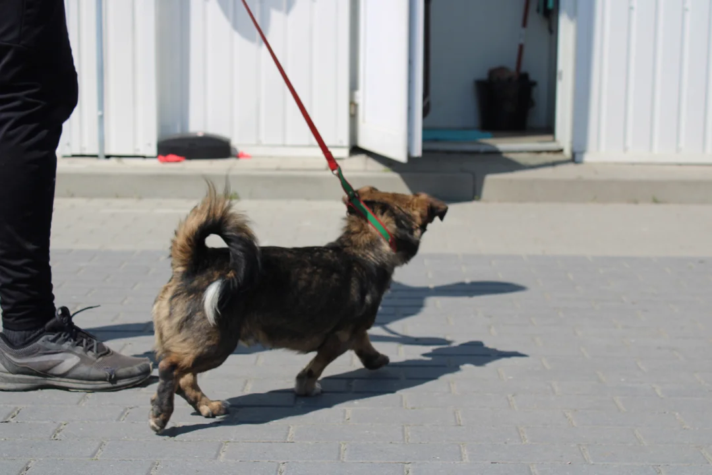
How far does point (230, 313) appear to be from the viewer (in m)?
3.69

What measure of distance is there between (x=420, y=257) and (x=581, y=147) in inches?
132

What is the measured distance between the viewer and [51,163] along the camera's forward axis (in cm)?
402

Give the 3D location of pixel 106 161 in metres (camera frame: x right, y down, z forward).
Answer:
(-2.55, -0.77, 9.29)

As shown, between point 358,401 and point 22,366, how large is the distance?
1529mm

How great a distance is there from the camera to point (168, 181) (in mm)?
8836

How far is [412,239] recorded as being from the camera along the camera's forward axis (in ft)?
14.2

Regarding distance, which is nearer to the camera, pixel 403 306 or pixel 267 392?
pixel 267 392

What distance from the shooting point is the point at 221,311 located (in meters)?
3.64

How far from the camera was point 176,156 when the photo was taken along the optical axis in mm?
9359

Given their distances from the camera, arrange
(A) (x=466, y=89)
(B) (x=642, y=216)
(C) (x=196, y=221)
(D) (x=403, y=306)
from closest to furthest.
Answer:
(C) (x=196, y=221) → (D) (x=403, y=306) → (B) (x=642, y=216) → (A) (x=466, y=89)

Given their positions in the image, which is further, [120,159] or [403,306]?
[120,159]

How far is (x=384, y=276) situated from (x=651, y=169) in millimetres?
5853

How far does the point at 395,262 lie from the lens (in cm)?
433

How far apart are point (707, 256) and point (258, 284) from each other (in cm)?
448

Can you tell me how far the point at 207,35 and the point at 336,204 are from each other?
7.50 ft

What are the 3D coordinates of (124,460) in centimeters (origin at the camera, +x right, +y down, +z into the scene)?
(-87, 84, 343)

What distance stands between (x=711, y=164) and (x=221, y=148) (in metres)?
5.09

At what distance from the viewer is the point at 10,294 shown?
159 inches

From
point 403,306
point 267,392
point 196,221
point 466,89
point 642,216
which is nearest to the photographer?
point 196,221

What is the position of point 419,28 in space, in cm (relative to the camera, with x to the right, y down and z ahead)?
(58, -189, 823)

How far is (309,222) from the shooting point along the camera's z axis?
800 cm

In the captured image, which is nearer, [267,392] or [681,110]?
[267,392]
